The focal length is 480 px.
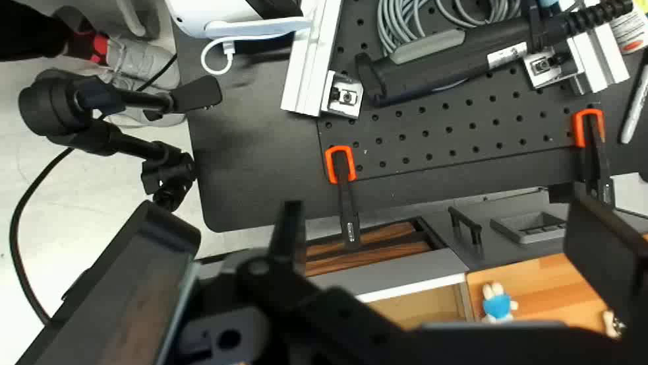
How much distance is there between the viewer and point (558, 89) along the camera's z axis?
517 mm

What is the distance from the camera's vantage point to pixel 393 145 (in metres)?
0.531

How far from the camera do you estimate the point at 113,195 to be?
1274 millimetres

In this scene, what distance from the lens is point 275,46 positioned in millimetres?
535

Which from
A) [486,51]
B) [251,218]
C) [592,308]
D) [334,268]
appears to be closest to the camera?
[486,51]

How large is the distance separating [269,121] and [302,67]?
73 millimetres

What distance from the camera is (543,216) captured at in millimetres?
908

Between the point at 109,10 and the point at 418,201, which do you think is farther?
the point at 109,10

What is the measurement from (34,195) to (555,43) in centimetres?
127.0

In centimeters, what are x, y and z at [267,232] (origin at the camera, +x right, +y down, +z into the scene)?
(-14.5, 13.1, 128.7)

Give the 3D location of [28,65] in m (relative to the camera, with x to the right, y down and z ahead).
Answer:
(-0.726, -0.292, 1.247)

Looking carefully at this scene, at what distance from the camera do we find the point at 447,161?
53.0cm

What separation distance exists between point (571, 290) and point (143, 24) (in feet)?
3.657

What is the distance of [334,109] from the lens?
0.519m

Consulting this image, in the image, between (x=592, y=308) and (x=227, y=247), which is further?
(x=227, y=247)

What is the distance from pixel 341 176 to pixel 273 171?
0.079 meters

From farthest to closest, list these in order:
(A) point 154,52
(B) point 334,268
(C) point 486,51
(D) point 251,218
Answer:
(A) point 154,52
(B) point 334,268
(D) point 251,218
(C) point 486,51

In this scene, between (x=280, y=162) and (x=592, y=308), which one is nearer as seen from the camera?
(x=280, y=162)

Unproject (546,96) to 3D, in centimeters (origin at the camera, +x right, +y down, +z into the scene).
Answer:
(24.8, -9.6, 51.8)

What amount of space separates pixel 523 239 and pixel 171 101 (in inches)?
23.72

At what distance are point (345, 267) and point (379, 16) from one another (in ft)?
1.678

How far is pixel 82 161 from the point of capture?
1268 millimetres

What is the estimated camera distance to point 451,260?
0.775m
